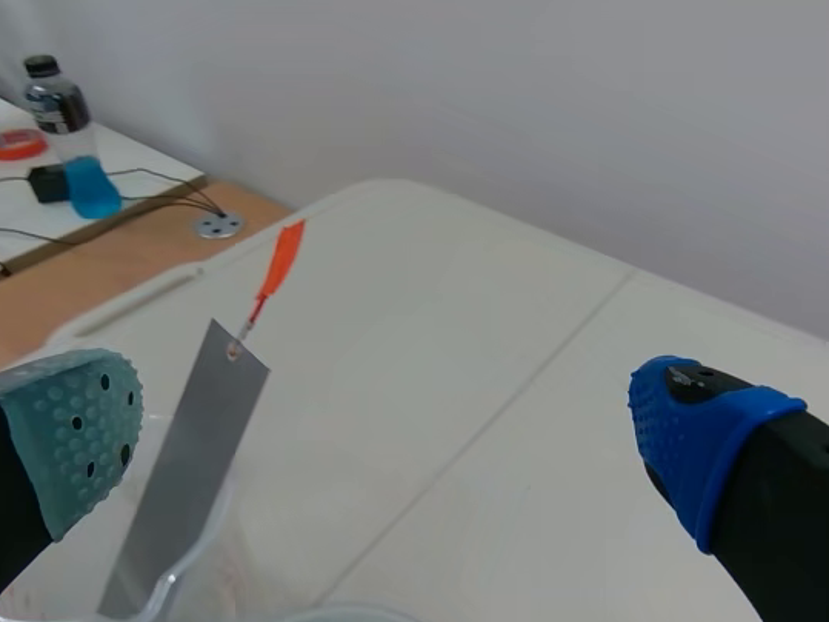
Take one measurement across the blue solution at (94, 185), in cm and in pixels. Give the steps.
Actual size: about 6.1 cm
Opposite edges: (70, 197), (108, 179)
Size in the image = sqrt((108 - 70)^2 + (197 - 179)^2) = 42 px
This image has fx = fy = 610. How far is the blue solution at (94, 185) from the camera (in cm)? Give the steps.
Depth = focal length * actual size / size in the image = 610 * 6.1 / 42 = 88.6 cm
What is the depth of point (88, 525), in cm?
31.3
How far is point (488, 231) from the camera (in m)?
0.52
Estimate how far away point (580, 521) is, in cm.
31.8
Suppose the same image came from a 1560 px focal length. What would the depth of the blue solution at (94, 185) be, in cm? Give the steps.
Depth = focal length * actual size / size in the image = 1560 * 6.1 / 42 = 226.6 cm
